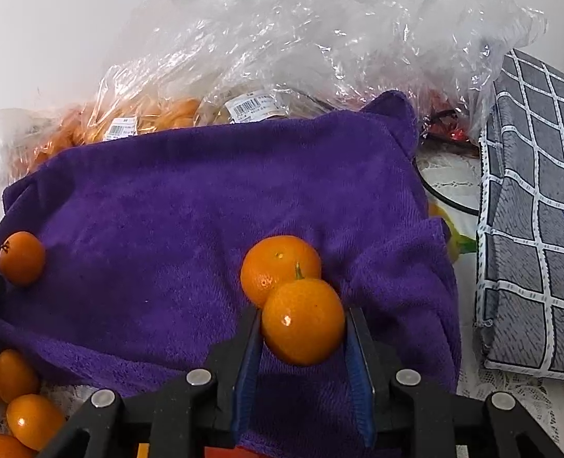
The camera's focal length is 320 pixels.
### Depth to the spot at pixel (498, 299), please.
Approximately 0.123 m.

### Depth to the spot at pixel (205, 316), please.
Approximately 0.162 m.

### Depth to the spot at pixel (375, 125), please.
Approximately 0.230 m.

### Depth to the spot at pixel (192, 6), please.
Approximately 0.297 m.

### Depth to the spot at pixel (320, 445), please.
Approximately 0.094 m.

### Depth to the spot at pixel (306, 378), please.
Approximately 0.113 m.

